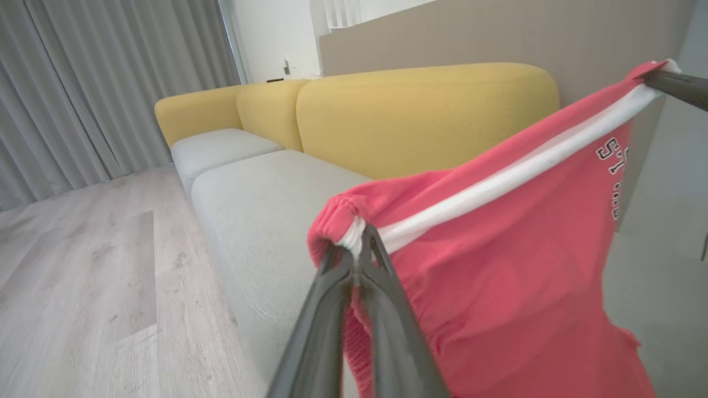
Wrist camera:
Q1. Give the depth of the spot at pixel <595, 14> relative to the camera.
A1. 60.7 cm

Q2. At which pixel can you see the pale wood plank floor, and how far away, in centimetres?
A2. <83, 276>, 122.1 cm

